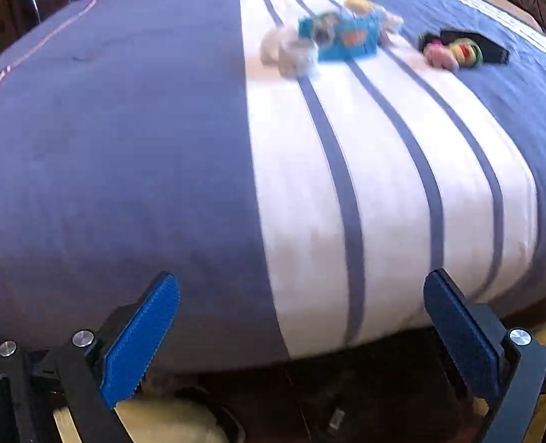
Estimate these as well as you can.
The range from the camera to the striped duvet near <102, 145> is 19.4 centimetres.
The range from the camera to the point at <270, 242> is 16.1 centimetres.
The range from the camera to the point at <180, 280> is 16.2 centimetres.
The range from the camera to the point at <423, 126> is 19.0 centimetres.
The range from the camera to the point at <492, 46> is 26.4 centimetres.
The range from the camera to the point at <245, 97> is 21.9 centimetres.
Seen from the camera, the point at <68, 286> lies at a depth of 15.7 centimetres.
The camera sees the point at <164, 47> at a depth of 29.4 centimetres.
